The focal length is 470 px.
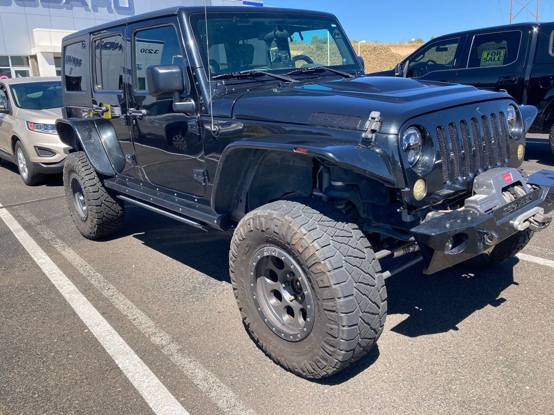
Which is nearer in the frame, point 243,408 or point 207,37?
point 243,408

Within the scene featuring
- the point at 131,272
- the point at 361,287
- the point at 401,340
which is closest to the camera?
the point at 361,287

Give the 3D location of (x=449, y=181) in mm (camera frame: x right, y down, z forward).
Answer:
(972, -147, 2650)

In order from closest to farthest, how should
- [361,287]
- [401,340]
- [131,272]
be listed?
[361,287] < [401,340] < [131,272]

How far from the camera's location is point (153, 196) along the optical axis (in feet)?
13.1

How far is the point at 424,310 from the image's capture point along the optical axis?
3369 millimetres

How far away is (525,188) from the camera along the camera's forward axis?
2826 mm

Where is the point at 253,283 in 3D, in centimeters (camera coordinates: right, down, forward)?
(-14, 46, 283)

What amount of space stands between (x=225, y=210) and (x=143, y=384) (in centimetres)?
123

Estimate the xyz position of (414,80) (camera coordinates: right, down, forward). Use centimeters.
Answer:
(96, -89, 330)

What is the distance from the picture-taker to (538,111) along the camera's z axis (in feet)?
23.6

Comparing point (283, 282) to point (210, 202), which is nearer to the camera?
point (283, 282)

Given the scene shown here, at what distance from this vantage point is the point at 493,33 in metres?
7.46

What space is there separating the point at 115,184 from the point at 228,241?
126 cm

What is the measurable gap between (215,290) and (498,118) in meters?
2.43

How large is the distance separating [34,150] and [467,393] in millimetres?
7370

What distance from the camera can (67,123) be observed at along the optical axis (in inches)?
189

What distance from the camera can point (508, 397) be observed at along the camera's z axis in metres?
2.42

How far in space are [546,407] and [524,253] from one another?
2.17 metres

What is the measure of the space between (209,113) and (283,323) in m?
1.48

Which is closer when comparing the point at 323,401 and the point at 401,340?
the point at 323,401

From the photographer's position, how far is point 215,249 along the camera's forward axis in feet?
15.5

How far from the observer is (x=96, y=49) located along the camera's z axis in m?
4.62
